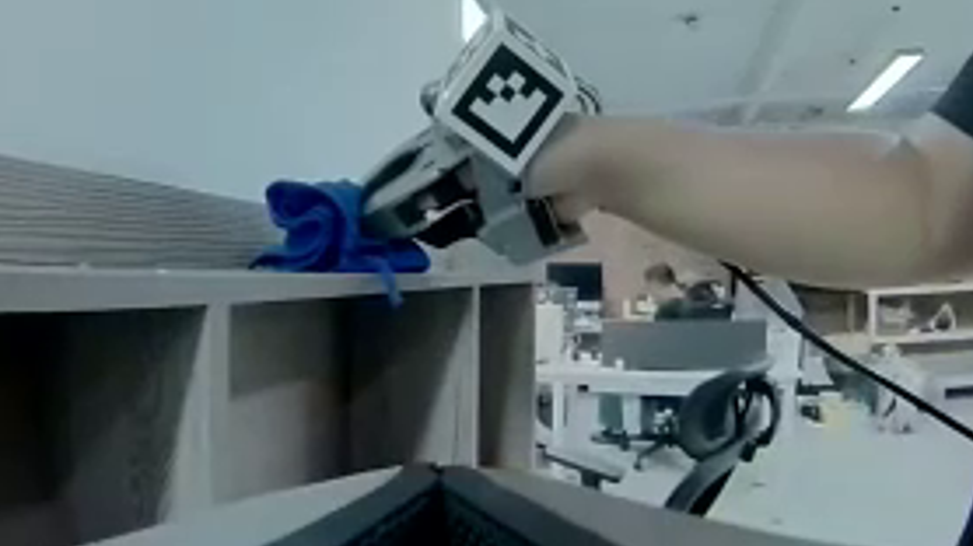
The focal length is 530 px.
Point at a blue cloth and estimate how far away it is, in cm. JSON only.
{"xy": [316, 218], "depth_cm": 33.5}
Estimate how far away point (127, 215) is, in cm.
27.4
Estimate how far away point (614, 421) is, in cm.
368.5
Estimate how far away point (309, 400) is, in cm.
44.9
